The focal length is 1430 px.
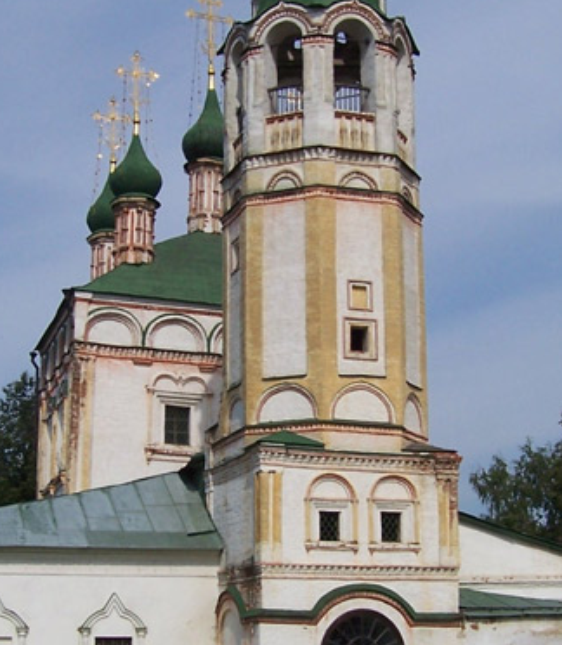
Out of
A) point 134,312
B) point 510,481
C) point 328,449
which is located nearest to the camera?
point 328,449

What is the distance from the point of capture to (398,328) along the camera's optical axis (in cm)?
2537

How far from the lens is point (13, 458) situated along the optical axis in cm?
4619

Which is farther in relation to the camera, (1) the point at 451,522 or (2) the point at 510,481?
(2) the point at 510,481

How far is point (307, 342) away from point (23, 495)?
73.6 ft

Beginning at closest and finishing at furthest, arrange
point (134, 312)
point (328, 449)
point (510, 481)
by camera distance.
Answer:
point (328, 449), point (134, 312), point (510, 481)

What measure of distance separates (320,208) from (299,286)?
57.0 inches

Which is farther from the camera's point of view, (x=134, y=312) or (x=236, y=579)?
(x=134, y=312)

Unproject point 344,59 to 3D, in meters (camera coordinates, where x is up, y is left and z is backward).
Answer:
(5.13, -1.24, -27.85)

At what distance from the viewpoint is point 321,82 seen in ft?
85.8

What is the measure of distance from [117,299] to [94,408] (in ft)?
9.37

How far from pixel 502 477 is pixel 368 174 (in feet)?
96.0

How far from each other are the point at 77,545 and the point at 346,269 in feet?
22.0

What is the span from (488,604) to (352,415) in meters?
4.07

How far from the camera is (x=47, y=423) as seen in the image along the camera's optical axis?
39.4 meters

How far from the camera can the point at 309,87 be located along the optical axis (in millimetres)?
26170

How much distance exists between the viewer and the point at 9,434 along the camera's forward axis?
153ft

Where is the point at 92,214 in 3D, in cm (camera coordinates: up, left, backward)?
(342, 594, -4512)

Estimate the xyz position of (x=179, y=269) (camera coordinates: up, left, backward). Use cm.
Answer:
(139, 266, -3754)

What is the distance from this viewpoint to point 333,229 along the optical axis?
2540 centimetres

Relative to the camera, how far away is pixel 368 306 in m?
25.4

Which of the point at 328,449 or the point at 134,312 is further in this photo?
the point at 134,312

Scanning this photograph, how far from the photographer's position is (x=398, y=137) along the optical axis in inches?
1051
